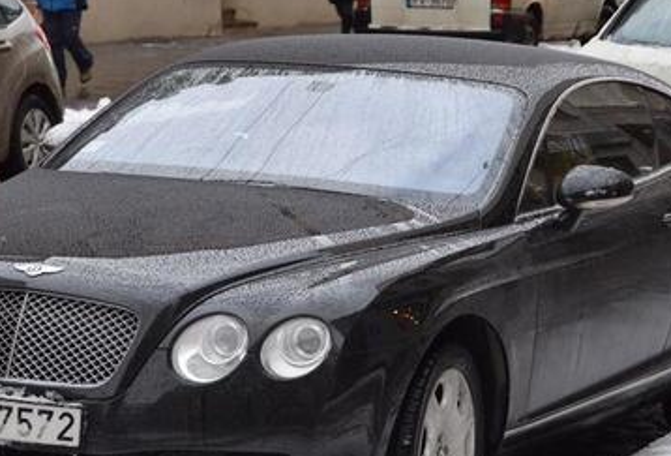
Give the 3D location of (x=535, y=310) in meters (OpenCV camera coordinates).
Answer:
(0.57, 0.23, 7.46)

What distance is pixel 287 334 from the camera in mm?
6552

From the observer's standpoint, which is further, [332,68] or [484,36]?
[484,36]

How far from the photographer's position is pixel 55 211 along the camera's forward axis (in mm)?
7253

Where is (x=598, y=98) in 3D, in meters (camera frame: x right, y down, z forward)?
(0.84, -0.41, 8.42)

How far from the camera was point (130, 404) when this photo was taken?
648 cm

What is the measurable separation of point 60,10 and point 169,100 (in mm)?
15247

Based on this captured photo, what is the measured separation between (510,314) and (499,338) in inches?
3.9

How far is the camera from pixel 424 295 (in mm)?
6864

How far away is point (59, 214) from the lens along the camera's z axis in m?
7.20

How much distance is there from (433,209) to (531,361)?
513 millimetres

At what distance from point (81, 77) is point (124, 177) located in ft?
53.3

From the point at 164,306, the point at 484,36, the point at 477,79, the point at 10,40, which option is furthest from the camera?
the point at 484,36

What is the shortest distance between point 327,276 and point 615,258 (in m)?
1.57

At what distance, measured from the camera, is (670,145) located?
29.0ft

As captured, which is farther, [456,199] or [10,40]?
[10,40]

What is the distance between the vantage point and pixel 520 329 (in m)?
7.36

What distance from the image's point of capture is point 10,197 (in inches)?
296

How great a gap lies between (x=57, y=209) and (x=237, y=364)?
1.02 metres

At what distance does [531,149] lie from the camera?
7.79m

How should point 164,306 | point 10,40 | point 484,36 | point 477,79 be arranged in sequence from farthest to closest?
point 484,36, point 10,40, point 477,79, point 164,306

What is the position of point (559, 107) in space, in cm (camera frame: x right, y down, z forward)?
(69, -37, 806)
